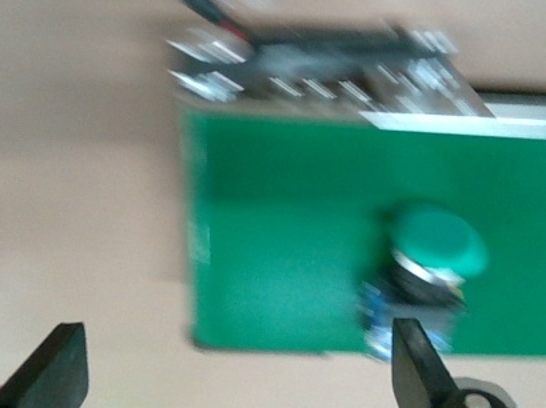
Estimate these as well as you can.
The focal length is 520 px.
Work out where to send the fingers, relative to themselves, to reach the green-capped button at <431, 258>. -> right 3.2 inches, up 0.1 inches and forward 2.7 inches
